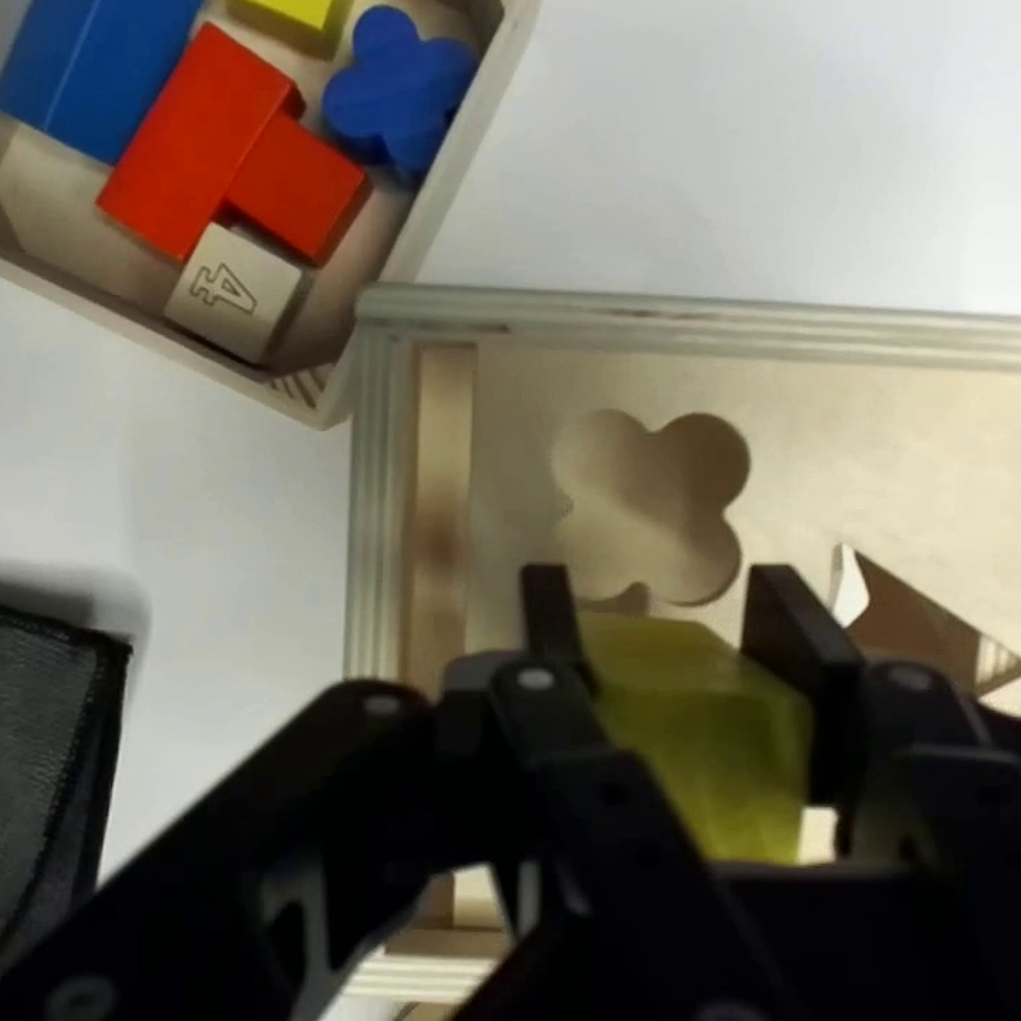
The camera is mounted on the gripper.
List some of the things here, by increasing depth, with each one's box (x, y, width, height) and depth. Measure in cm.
blue flower-shaped block: [322, 6, 156, 178], 28.1 cm
red block: [98, 23, 272, 242], 29.1 cm
wooden number cube: [166, 224, 139, 139], 29.7 cm

